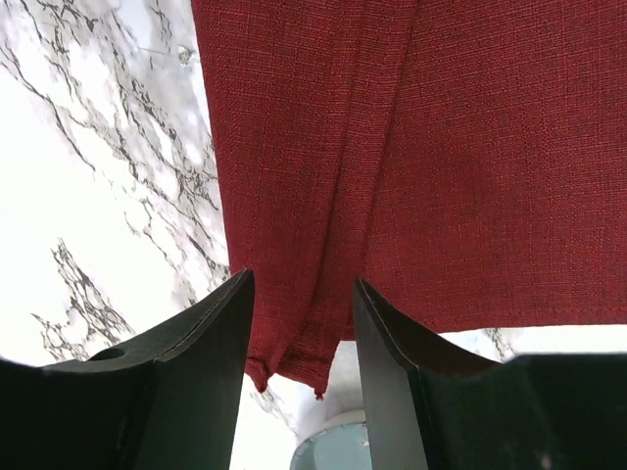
The cloth at (427, 149) — how far ahead of the fingertips along the approach axis? -> 0.045 m
How big is the sideways gap from the hand to the cloth at (427, 149), and which way? -> 0.051 m to the right
